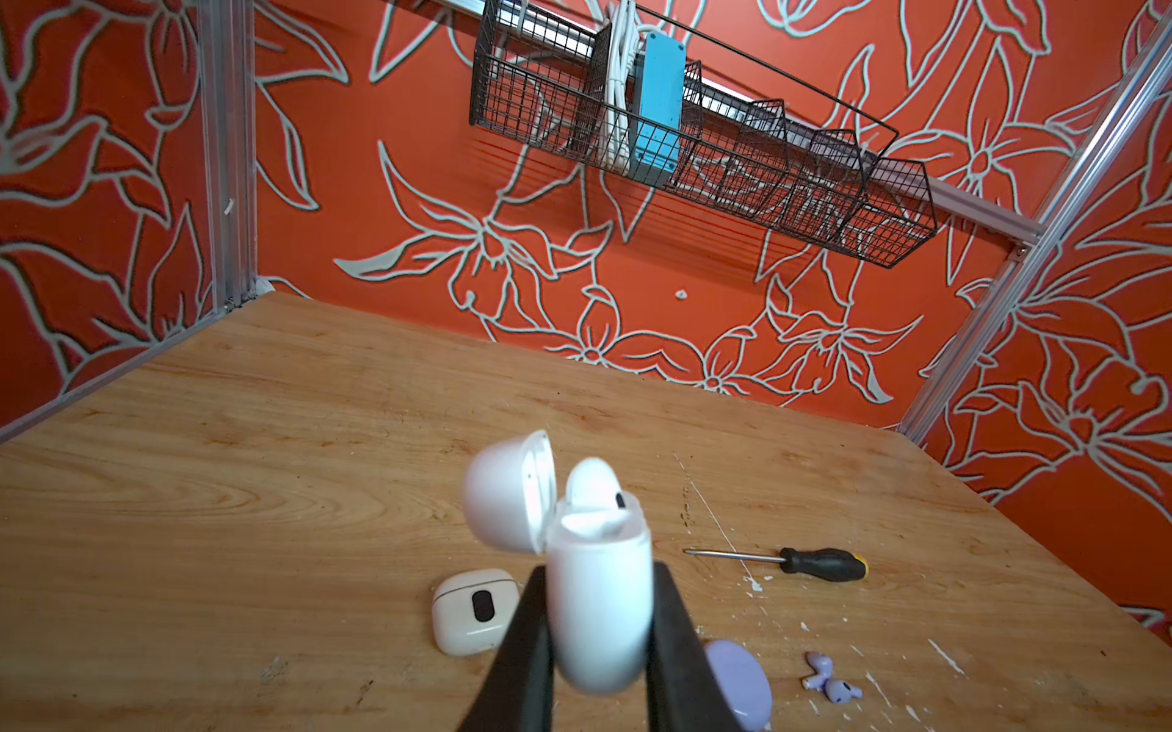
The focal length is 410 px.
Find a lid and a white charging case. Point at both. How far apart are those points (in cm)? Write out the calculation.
Lid: pixel (510, 484), depth ≈ 8.2 cm
White charging case: pixel (588, 529), depth ≈ 8.2 cm
Gap across the image ≈ 1.8 cm
Depth gap = 8.2 − 8.2 = 0.0 cm
Total distance = √(gap across the image² + depth gap²) = √(1.8² + 0.0²) = 1.8 cm
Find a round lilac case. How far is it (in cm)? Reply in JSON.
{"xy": [742, 682], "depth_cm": 26.5}
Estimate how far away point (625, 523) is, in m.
0.083
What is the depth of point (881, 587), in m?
0.412
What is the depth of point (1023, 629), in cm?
42.0
